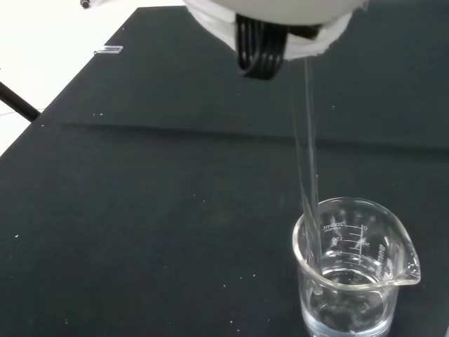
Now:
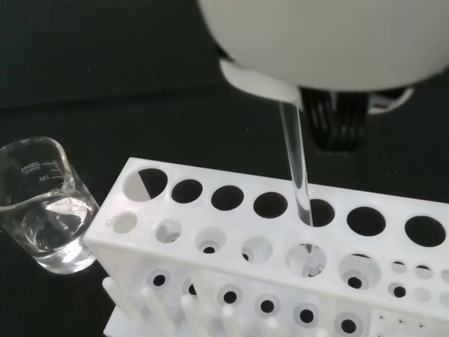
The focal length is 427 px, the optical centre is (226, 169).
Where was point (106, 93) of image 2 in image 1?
[358, 138]
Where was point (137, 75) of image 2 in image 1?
[393, 123]
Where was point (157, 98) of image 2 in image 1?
[423, 156]
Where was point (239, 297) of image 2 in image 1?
out of view
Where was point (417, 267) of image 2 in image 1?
out of view
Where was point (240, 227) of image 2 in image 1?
out of view
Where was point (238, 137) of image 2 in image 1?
out of view
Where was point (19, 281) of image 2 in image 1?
out of view
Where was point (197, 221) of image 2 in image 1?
out of view
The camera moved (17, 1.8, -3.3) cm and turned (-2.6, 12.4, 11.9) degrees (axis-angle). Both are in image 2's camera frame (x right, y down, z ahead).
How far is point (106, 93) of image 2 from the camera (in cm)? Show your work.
Match in image 1: (358, 138)
Lens distortion: small
Corrected for the turn = (358, 138) rotated by (2.6, -12.4, -11.9) degrees = (252, 104)
Parallax in x = 252 - 106 = 146 px
Pixels from centre = 252 - 226 = 26 px
Depth = (focal length × move right - pixels from centre × move ahead) / parallax = (427 × 17 - 26 × (-3.3)) / 146 = (7259 - (-85.8)) / 146 = 7344.8 / 146 = 50.3 cm
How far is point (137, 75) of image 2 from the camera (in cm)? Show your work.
Match in image 1: (393, 123)
Lens distortion: small
Corrected for the turn = (393, 123) rotated by (2.6, -12.4, -11.9) degrees = (281, 84)
Parallax in x = 281 - 137 = 144 px
Pixels from centre = 281 - 226 = 55 px
Depth = (focal length × move right - pixels from centre × move ahead) / parallax = (427 × 17 - 55 × (-3.3)) / 144 = (7259 - (-181.5)) / 144 = 7440.5 / 144 = 51.7 cm
